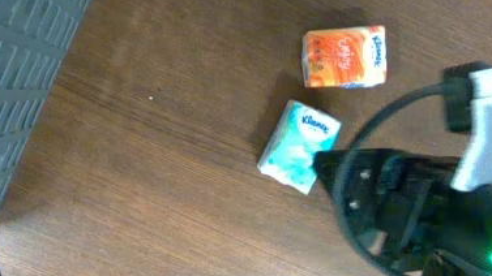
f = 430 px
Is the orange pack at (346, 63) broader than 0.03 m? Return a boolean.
True
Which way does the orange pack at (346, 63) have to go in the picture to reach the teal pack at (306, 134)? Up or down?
Down
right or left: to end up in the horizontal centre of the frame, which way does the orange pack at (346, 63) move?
Left
